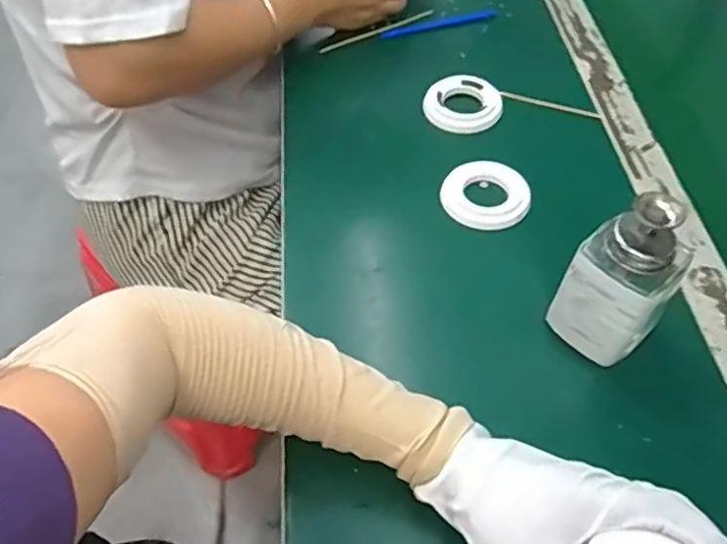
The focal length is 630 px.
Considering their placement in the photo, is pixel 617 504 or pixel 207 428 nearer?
pixel 617 504

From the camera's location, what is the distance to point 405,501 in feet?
1.252

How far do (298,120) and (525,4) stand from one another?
0.294m

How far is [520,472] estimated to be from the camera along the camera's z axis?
33.4 centimetres

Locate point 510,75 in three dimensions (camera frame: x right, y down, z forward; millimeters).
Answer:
(154, -207, 670)

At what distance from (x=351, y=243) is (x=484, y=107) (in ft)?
0.928

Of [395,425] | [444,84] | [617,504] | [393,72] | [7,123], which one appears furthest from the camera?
[7,123]

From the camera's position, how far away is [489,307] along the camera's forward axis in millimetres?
779

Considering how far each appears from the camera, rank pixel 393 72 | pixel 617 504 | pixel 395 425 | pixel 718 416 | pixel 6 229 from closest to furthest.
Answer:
pixel 617 504 → pixel 395 425 → pixel 718 416 → pixel 393 72 → pixel 6 229

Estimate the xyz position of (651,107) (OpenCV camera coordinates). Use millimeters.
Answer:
(567, -323, 1266)

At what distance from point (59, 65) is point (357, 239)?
0.395 meters

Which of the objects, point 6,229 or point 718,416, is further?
point 6,229

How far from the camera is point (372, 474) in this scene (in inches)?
15.40

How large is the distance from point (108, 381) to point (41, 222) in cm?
159.7

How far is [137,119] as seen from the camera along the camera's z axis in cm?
65.7

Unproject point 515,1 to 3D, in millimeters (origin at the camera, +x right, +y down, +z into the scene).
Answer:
(176, -314, 743)

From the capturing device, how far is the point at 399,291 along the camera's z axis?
0.824 meters

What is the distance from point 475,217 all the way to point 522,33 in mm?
298

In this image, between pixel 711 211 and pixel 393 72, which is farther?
pixel 711 211

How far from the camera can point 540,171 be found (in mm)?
738

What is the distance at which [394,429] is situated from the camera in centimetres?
34.6

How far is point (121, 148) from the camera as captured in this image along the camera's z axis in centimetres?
67.9
